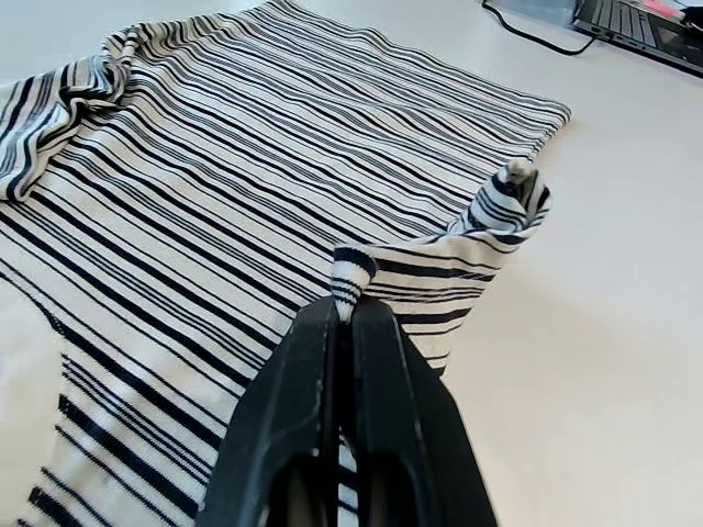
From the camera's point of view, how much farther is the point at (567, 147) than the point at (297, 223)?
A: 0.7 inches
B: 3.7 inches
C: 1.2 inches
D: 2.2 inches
B
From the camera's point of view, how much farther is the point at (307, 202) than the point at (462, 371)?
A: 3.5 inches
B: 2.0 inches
B
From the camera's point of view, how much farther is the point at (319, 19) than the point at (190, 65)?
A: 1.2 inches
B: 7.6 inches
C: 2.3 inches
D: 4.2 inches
D
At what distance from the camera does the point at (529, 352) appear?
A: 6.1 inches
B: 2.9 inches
A
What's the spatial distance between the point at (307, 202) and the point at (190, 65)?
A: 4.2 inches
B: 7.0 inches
B
